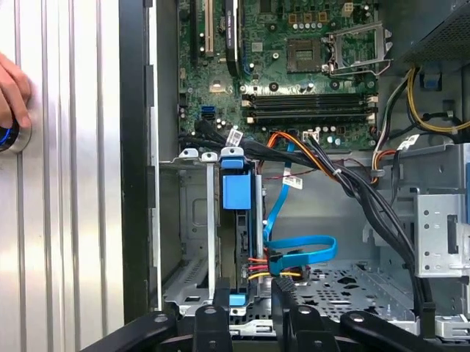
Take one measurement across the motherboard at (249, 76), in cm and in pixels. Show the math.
True size ≈ 24.1 cm
Edge pixels: (179, 76), (375, 76)
Size in pixels = 375 − 179 = 196 px
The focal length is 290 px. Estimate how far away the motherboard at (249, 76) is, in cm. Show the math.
Depth = focal length × true size / size in pixels = 290 × 24.1 / 196 = 35.7 cm
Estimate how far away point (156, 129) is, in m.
0.22
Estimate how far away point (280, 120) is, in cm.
34.3
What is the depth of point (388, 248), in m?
0.34
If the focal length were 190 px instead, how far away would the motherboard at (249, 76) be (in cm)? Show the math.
Depth = focal length × true size / size in pixels = 190 × 24.1 / 196 = 23.4 cm
